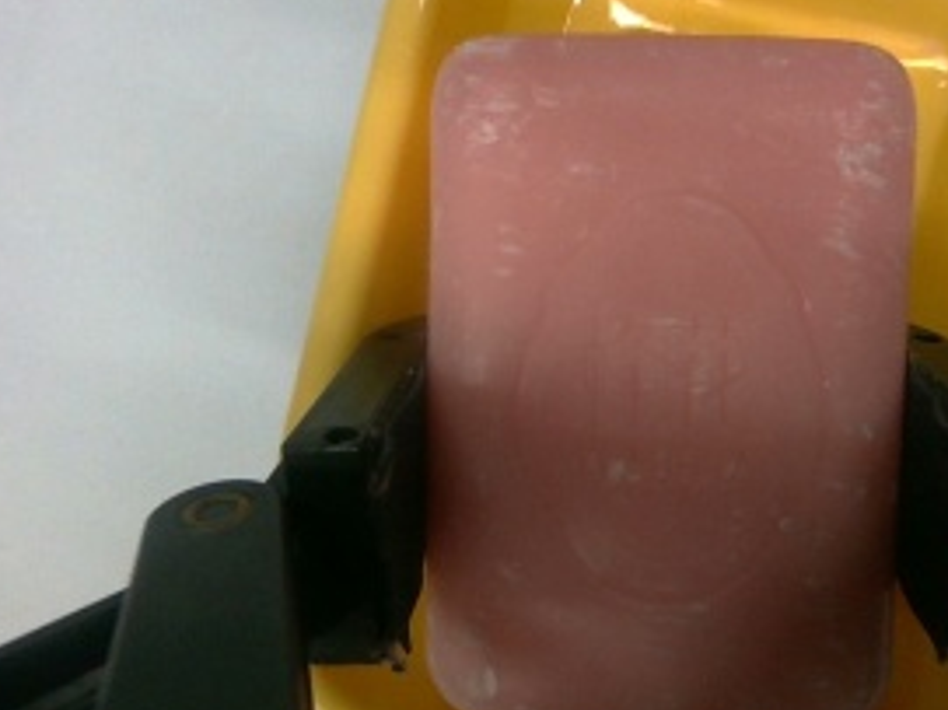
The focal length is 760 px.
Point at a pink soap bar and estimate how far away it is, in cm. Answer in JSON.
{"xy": [673, 187], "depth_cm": 6.9}
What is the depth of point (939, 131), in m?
0.11
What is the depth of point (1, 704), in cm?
5.5
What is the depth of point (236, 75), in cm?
13.1
